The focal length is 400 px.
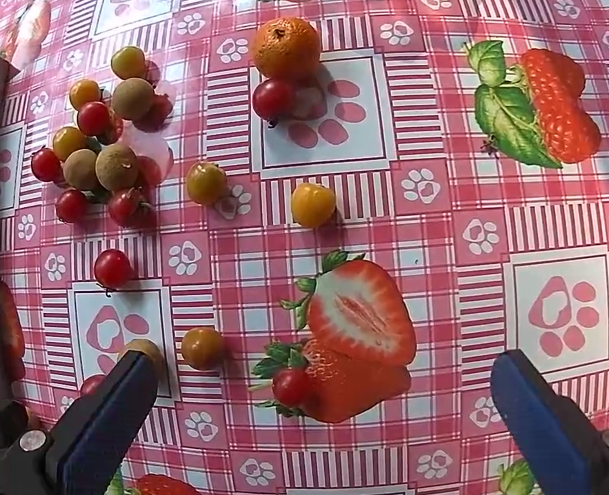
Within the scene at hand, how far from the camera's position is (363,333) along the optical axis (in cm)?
19.1

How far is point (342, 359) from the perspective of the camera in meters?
0.191

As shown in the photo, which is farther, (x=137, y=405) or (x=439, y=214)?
(x=439, y=214)

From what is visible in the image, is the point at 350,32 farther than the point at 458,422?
Yes

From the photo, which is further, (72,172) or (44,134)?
(44,134)

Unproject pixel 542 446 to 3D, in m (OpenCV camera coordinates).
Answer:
(0.054, 0.046, 0.071)

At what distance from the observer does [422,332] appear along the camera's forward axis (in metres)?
0.187

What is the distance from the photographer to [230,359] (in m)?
0.198

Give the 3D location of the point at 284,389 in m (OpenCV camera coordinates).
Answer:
(-0.010, 0.067, 0.179)

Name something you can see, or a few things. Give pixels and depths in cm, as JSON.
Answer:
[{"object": "round worktop", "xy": [461, 201], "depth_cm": 18.9}]

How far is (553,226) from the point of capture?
0.181m

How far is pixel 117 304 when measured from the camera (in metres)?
0.209

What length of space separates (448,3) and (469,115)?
79 millimetres

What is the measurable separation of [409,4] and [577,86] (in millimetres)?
114

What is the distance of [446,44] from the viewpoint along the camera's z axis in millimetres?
196

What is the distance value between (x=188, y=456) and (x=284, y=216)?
146 millimetres

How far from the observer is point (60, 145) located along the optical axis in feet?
0.668

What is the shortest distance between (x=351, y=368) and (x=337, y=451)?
47 mm
